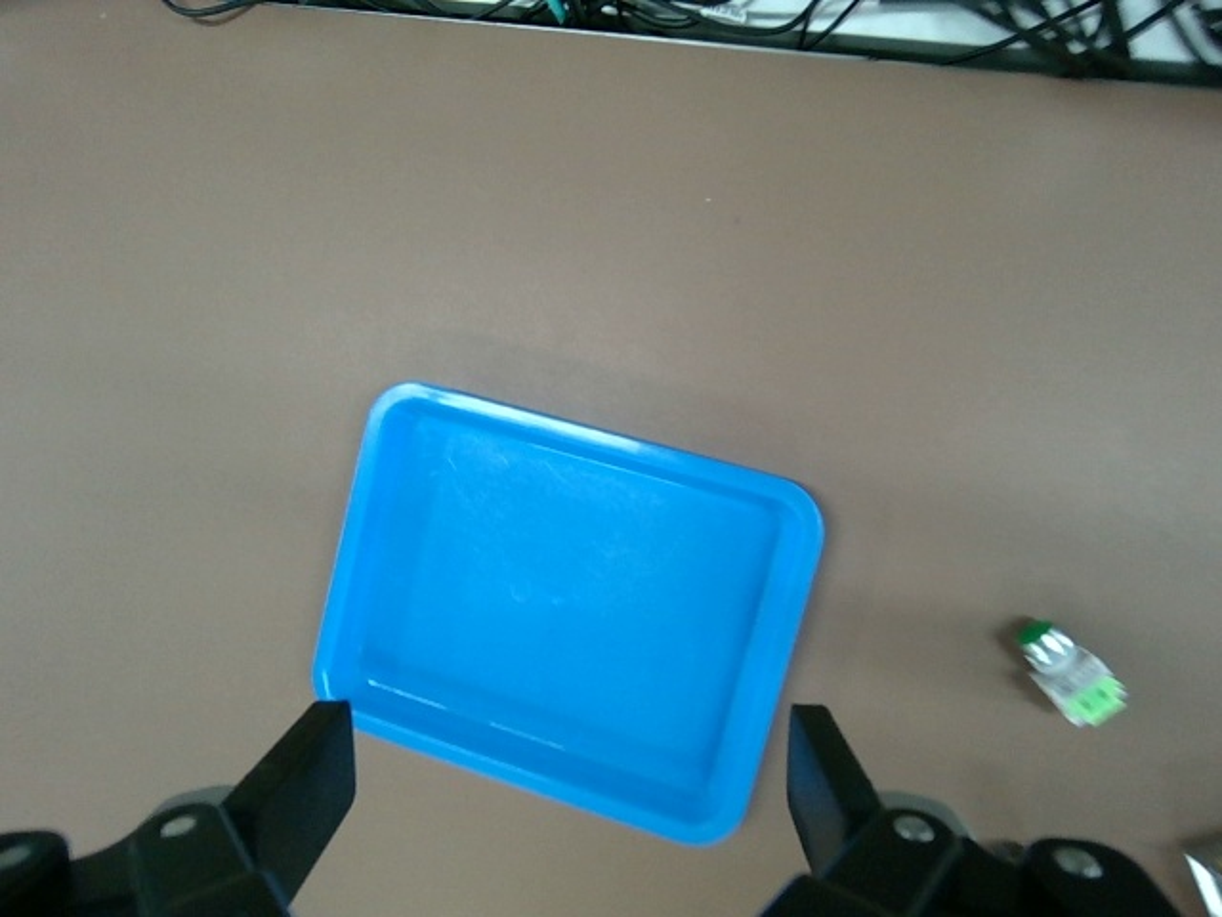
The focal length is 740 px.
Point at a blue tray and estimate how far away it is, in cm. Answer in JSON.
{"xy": [566, 602], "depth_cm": 54.7}
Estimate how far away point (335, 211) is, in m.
0.561
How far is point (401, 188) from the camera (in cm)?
55.2
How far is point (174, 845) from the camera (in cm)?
10.0
